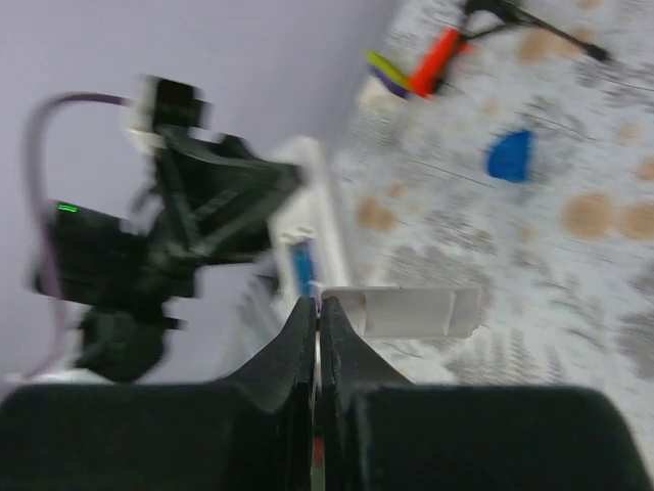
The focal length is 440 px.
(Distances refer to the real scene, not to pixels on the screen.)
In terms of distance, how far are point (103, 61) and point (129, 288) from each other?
1.214 feet

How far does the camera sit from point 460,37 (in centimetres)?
48.0

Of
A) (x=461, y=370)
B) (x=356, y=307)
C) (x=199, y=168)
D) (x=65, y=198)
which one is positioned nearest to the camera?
(x=356, y=307)

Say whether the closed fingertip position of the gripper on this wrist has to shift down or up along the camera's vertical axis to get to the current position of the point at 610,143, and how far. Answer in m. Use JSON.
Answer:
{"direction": "up", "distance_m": 0.101}

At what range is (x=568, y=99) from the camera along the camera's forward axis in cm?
38.8

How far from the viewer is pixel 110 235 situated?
1.095 ft

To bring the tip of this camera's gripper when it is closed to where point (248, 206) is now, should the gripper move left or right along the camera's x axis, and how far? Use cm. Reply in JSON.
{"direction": "left", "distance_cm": 4.5}

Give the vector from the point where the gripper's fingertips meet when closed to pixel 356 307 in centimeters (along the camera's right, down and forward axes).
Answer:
(1.2, 0.1, 0.2)

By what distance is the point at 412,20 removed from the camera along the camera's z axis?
58.6 centimetres

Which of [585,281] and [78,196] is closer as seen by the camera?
[585,281]

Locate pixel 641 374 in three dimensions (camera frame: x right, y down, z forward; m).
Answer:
(0.219, 0.090, 0.306)

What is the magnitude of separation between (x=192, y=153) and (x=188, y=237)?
0.056 meters

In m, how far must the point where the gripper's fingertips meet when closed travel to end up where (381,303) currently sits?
0.021

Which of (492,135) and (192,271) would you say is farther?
(492,135)

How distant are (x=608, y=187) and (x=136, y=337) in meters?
0.398

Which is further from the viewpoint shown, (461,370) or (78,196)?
(78,196)

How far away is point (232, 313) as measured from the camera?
33.41 inches

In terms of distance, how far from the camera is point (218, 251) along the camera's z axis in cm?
28.1

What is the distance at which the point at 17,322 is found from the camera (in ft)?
2.204

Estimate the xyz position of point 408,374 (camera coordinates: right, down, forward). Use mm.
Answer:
(88, 140, 479)

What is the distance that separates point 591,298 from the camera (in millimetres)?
343

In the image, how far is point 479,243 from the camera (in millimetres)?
434

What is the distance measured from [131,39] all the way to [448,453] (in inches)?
26.08

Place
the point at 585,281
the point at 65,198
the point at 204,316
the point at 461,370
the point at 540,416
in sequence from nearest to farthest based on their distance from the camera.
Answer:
the point at 540,416 < the point at 585,281 < the point at 461,370 < the point at 65,198 < the point at 204,316

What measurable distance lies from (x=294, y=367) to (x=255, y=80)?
644 millimetres

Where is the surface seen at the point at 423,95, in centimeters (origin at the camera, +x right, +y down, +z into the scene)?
(11.4, -17.6, 52.4)
